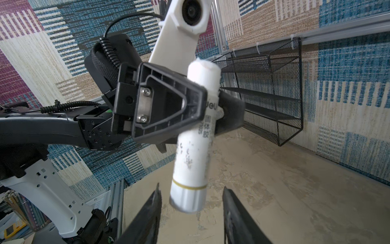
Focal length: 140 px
How far must the fingertips go to be at the white glue stick at pixel (190,165)? Reply in plain English.
Answer: 1.0 in in a straight line.
